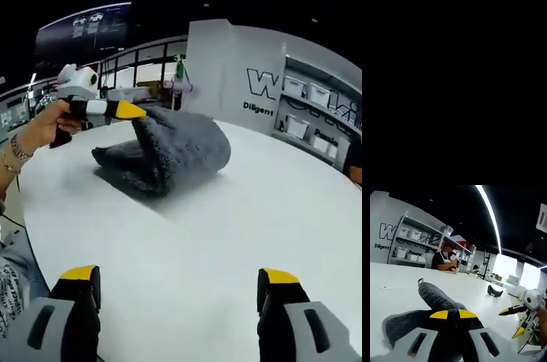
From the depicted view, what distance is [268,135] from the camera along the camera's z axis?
2.230 metres

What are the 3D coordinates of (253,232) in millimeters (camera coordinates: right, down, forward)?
(107, 74, 207)

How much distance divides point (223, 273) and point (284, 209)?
7.75 inches

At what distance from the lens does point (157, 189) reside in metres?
0.242

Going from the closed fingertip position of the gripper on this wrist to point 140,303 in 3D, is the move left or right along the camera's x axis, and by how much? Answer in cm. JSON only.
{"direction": "left", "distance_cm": 5.0}

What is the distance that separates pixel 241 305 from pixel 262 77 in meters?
2.819

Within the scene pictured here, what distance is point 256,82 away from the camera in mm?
1992

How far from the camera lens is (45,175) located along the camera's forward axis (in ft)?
0.953

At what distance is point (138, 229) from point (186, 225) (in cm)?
6.6

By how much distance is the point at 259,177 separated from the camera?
1.182ft

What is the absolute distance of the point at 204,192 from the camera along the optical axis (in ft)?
0.939

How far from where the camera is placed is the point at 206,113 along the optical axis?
104.46 inches

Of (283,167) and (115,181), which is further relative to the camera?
(283,167)

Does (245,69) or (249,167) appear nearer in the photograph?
(249,167)

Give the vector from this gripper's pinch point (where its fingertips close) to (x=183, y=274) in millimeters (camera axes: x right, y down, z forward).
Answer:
(-7, 35, 26)

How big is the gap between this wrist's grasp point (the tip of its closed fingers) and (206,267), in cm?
5.1

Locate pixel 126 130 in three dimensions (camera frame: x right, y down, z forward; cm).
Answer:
(-23.5, -22.4, 63.8)

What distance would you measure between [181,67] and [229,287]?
9.479ft

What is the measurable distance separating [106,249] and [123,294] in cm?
6.1

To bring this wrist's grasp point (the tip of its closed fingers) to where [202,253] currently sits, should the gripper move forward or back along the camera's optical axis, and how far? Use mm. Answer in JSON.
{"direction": "forward", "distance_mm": 52}

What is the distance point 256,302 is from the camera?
4.61 inches

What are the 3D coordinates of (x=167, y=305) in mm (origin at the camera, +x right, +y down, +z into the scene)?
(-12, 118, 117)

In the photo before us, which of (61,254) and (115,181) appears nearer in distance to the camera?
(61,254)

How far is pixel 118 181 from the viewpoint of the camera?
29.2 centimetres

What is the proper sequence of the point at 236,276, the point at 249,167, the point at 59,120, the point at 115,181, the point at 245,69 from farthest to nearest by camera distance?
the point at 245,69
the point at 249,167
the point at 115,181
the point at 59,120
the point at 236,276

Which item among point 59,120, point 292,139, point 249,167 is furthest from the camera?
point 292,139

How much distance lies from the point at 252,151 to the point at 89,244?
0.559 m
